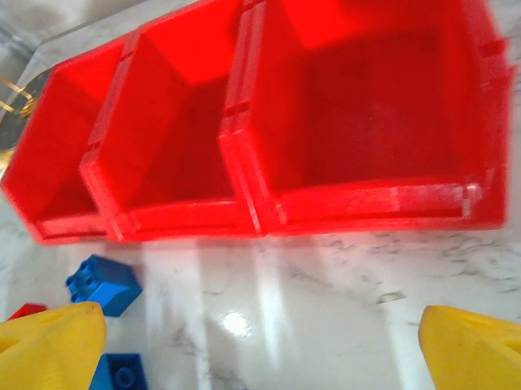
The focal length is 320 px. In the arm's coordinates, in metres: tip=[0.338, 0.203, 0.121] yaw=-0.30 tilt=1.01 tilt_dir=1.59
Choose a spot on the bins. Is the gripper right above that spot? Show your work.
Bins: at (358, 207)
Spot straight below the gripper: (349, 345)
Offset right in the image ≈ 0.021 m
Offset up in the image ≈ 0.063 m
Image right, in the arm's axes = (cos(yaw), sin(yaw)) = (cos(-0.30), sin(-0.30)) = (0.955, -0.296)
Image up, in the arm's axes = (-sin(yaw), cos(yaw)) = (0.296, 0.955)
Move = offset right × image right + offset up × image up = 0.021 × (0.955, -0.296) + 0.063 × (0.296, 0.955) = (0.039, 0.054) m
Target = tip + move = (0.338, 0.203) + (0.039, 0.054) = (0.377, 0.257) m
Distance to move = √(0.039² + 0.054²) = 0.067 m
Lined up (within 0.02 m)? 0.067 ≥ 0.02, so no
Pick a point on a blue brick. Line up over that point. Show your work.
Blue brick: at (102, 283)
Spot straight below the gripper: (349, 345)
Offset right in the image ≈ -0.163 m
Offset up in the image ≈ 0.043 m
Image right, in the arm's axes = (cos(yaw), sin(yaw)) = (cos(-0.30), sin(-0.30)) = (0.955, -0.296)
Image up, in the arm's axes = (-sin(yaw), cos(yaw)) = (0.296, 0.955)
Move = offset right × image right + offset up × image up = -0.163 × (0.955, -0.296) + 0.043 × (0.296, 0.955) = (-0.143, 0.089) m
Target = tip + move = (0.338, 0.203) + (-0.143, 0.089) = (0.195, 0.292) m
Distance to move = √((-0.143)² + 0.089²) = 0.168 m
Already lined up (within 0.02 m)? 0.168 ≥ 0.02, so no
